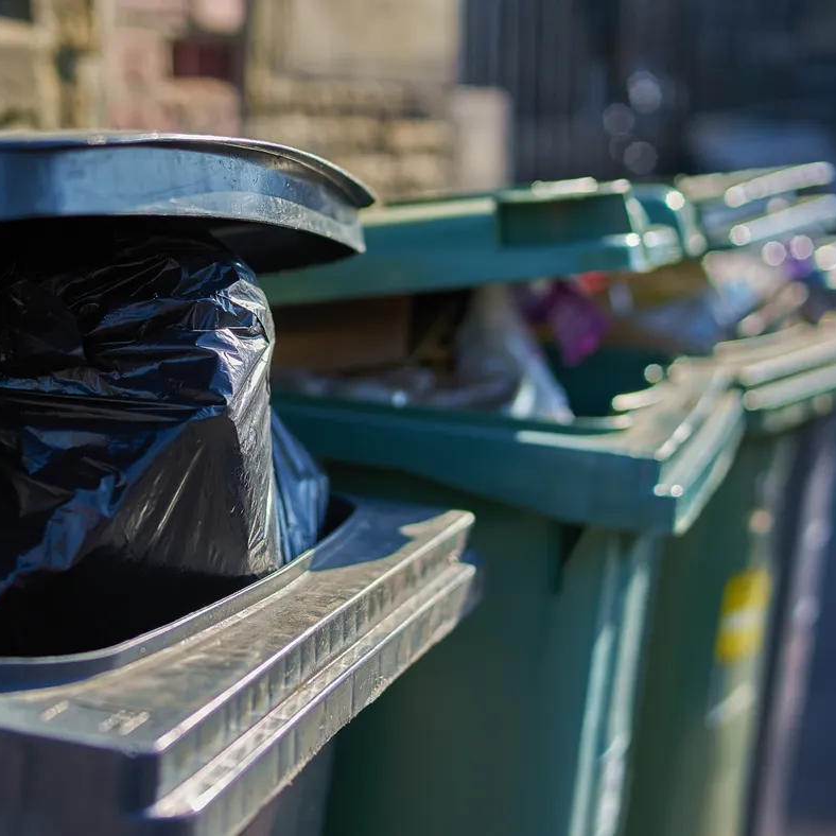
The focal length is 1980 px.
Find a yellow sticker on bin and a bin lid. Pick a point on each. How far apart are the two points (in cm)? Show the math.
Yellow sticker on bin: pixel (744, 615), depth ≈ 248.4 cm
Bin lid: pixel (489, 242), depth ≈ 211.6 cm
Difference across the image ≈ 57.0 cm
Depth difference = 248.4 − 211.6 = 36.8 cm
Total distance = √(difference across the image² + depth difference²) = √(57.0² + 36.8²) = 67.8 cm
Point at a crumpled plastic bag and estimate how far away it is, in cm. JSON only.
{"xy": [104, 441], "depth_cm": 161.1}
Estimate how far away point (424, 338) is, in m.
2.291
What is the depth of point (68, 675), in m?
1.478
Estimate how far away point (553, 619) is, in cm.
202.8
